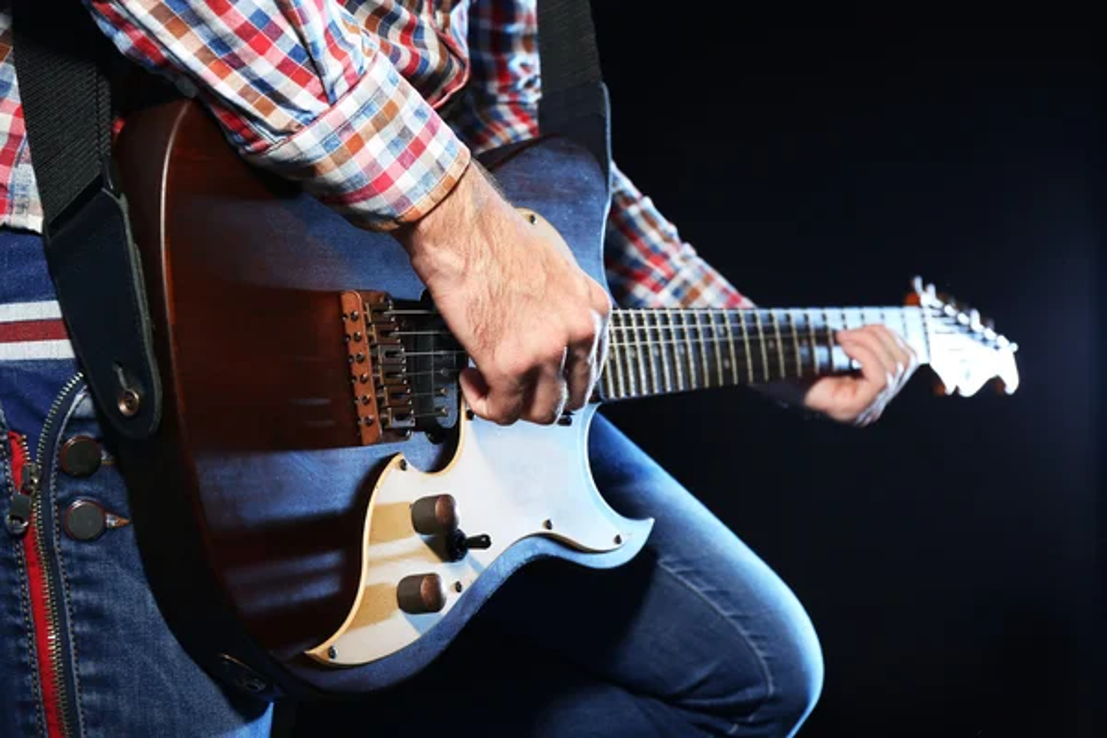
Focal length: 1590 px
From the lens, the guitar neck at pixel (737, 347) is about 63.9 inches away.
